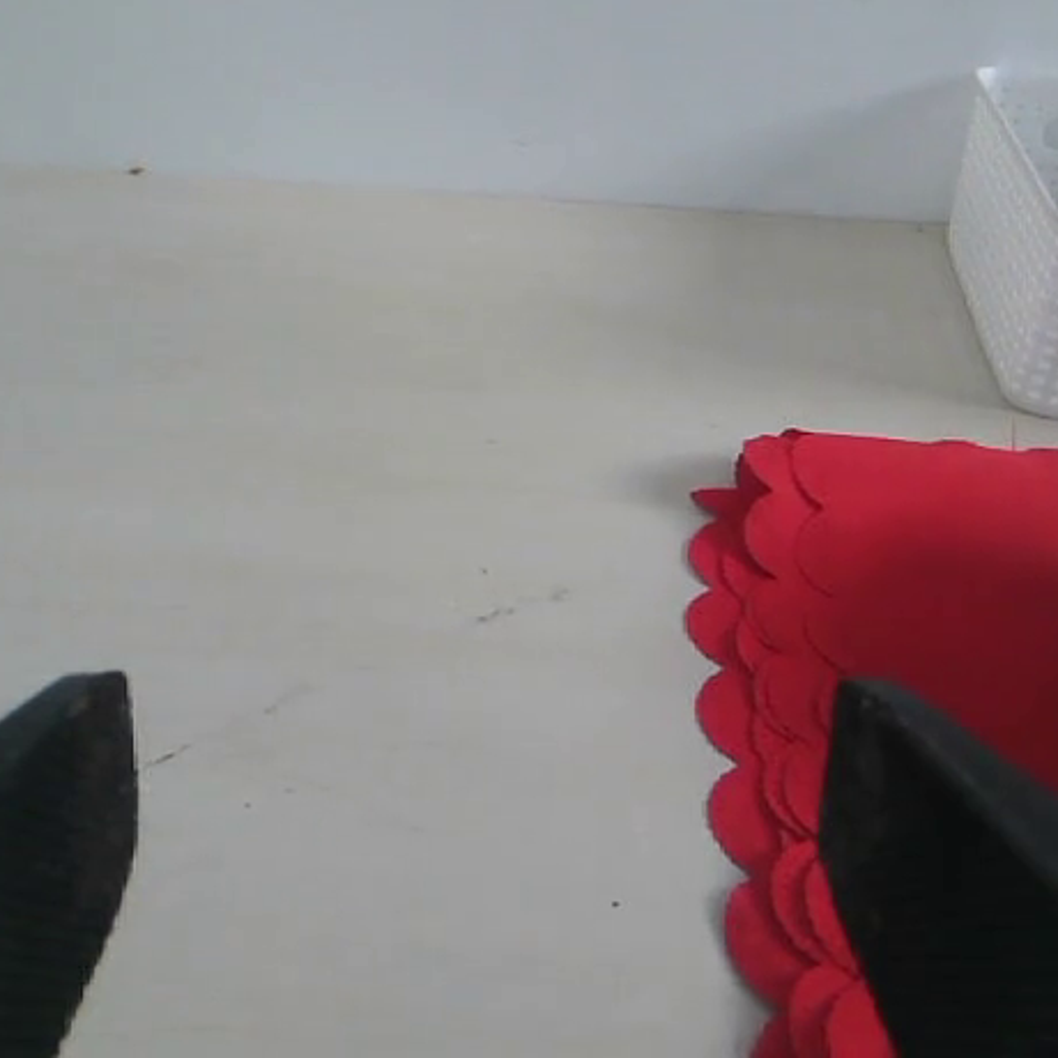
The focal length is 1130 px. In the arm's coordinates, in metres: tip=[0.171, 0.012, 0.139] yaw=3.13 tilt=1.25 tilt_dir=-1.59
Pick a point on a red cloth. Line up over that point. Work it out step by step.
Red cloth: pixel (946, 578)
Where the gripper would land: below the image
Gap right in the image ≈ 0.146 m
Gap up in the image ≈ 0.175 m
Image right, in the arm's axes = (cos(yaw), sin(yaw)) = (cos(3.13), sin(3.13)) = (-1.000, 0.012)
Image up, in the arm's axes = (-sin(yaw), cos(yaw)) = (-0.012, -1.000)
Move = gap right × image right + gap up × image up = 0.146 × (-1.000, 0.012) + 0.175 × (-0.012, -1.000) = (-0.148, -0.173) m
Target = tip + move = (0.171, 0.012) + (-0.148, -0.173) = (0.023, -0.161) m
Length of the move = √((-0.148)² + (-0.173)²) = 0.228 m
Lined up to begin with (within 0.02 m)? 0.228 ≥ 0.02, so no
